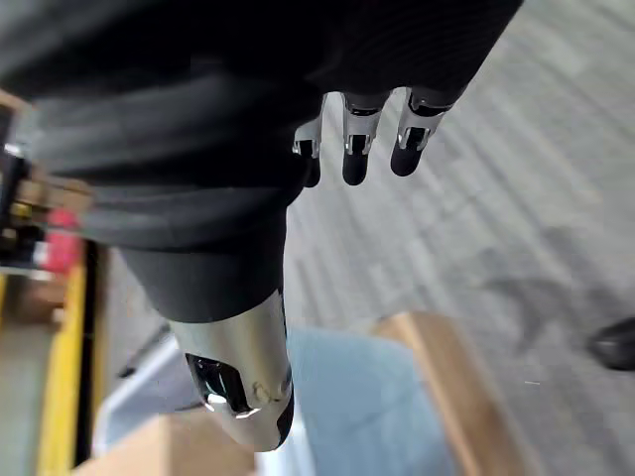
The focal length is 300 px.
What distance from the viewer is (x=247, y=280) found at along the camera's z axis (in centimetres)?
6.6

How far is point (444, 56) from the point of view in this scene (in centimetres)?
7.7

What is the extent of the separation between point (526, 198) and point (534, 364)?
0.297 meters

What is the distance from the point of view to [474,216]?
2.007ft

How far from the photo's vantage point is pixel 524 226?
1.829 feet

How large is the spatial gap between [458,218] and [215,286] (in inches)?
26.03

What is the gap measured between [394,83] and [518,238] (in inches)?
23.59

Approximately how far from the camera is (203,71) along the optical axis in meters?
0.045

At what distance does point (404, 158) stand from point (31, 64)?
0.512ft

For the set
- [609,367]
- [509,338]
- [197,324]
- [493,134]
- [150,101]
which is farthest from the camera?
[493,134]

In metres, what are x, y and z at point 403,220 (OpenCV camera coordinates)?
(0.221, -0.065, 0.706)

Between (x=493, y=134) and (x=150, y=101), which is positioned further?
(x=493, y=134)

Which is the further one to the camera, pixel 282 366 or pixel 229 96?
pixel 282 366

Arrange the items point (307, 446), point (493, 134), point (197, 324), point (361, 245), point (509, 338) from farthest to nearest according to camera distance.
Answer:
point (361, 245)
point (493, 134)
point (509, 338)
point (307, 446)
point (197, 324)

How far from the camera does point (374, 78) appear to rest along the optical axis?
2.99 inches

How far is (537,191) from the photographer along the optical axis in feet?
1.831

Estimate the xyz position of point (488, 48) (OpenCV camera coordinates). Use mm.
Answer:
(53, -59, 88)

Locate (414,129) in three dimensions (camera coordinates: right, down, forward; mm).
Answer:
(52, -59, 150)

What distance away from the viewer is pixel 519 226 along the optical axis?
1.843ft

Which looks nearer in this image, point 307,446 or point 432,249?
point 307,446

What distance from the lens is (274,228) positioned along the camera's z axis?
2.68 inches

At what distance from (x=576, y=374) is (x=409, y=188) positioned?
458 millimetres

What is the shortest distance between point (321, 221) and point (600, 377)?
2.113ft
